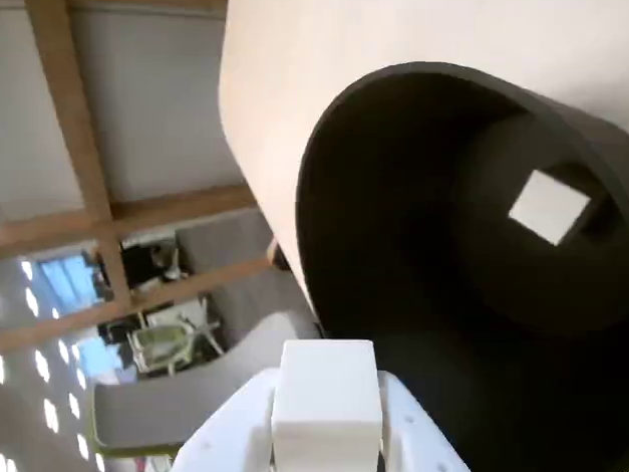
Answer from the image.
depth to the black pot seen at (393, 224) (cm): 20
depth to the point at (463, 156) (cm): 19
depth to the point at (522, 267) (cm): 19
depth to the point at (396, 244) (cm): 20
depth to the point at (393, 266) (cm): 20
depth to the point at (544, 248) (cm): 18
